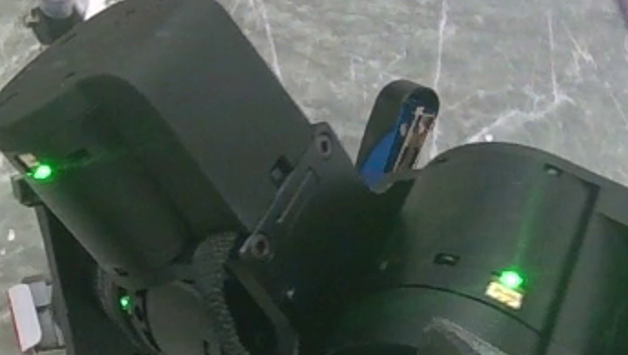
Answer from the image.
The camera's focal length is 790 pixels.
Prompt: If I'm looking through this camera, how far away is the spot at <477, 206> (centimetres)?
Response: 19.1 centimetres

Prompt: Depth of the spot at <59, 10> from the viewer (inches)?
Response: 11.0 inches

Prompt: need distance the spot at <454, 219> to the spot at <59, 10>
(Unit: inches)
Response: 6.6 inches

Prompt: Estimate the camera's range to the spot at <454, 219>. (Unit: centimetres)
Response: 19.0 centimetres

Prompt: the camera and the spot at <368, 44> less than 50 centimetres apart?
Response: nope

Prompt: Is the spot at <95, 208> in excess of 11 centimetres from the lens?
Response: yep

